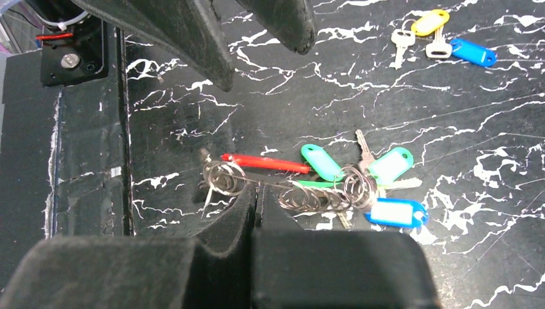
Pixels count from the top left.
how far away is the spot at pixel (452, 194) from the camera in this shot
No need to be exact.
It's about 24 centimetres away.
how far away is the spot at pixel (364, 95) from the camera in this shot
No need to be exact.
It's about 28 centimetres away.
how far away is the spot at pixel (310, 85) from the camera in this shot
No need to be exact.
It's about 29 centimetres away.
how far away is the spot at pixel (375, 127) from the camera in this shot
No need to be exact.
It's about 27 centimetres away.
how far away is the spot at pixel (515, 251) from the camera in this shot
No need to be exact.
It's about 23 centimetres away.
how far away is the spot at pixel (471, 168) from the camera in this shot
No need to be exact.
It's about 25 centimetres away.
